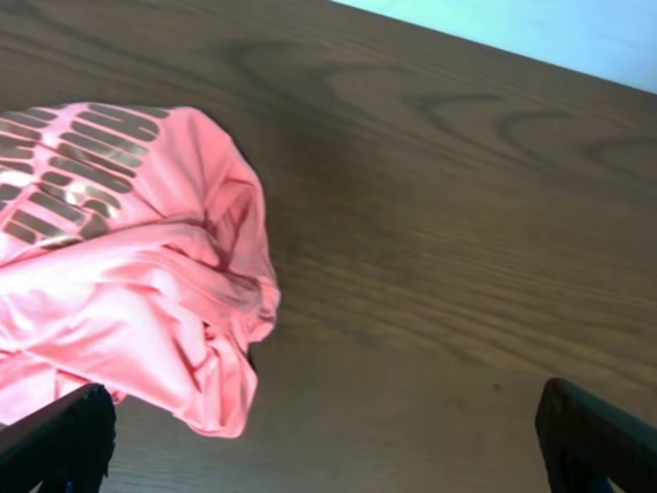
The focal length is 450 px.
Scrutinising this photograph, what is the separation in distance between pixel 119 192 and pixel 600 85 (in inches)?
21.08

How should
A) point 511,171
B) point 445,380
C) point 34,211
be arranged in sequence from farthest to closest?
point 511,171 > point 445,380 > point 34,211

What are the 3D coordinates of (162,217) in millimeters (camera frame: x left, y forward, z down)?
(126, 332, -22)

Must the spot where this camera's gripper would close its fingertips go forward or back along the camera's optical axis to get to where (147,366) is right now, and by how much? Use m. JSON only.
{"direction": "forward", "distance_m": 0.201}

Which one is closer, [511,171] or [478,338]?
[478,338]

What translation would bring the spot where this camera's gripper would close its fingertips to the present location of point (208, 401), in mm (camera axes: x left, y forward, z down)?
(81, 215, 75)

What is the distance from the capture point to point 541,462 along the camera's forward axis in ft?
1.231

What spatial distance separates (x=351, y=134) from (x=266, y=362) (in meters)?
0.225

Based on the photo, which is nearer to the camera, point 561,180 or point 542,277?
point 542,277

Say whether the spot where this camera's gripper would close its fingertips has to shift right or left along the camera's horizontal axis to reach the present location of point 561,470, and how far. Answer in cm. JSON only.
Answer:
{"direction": "right", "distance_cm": 4.9}

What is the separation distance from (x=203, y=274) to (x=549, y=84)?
1.451 ft

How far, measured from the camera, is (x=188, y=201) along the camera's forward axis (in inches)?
13.50

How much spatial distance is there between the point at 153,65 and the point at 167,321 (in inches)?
9.67

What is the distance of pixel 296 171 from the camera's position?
403 millimetres

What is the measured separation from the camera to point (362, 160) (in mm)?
422

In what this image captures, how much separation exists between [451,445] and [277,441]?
14.2 cm

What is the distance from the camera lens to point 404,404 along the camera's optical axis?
14.30 inches

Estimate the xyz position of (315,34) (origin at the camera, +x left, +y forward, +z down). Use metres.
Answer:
(0.014, 0.455, -0.217)

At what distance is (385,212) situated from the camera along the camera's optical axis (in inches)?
16.20

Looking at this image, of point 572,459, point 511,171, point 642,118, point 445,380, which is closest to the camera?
point 572,459

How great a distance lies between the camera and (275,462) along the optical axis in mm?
328

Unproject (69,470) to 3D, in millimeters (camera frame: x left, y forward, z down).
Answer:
(48, 80, 41)

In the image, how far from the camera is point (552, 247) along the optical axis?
0.442m

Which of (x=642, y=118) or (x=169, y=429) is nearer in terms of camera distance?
(x=169, y=429)

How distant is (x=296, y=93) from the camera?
428 mm

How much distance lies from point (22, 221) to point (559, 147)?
0.503 metres

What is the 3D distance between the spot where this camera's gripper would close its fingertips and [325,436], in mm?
271
